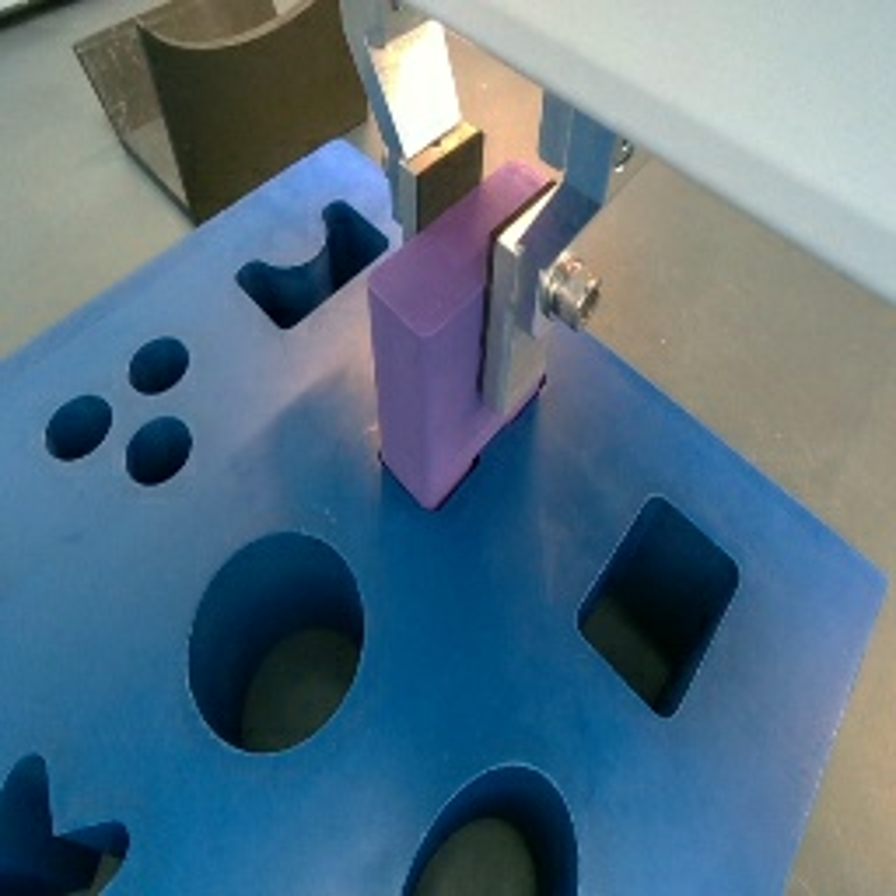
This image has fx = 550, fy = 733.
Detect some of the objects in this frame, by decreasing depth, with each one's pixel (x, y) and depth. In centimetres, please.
brown curved block: [113, 61]; 30.2 cm
brown curved block: [239, 110]; 27.0 cm
blue shape sorter board: [617, 642]; 19.0 cm

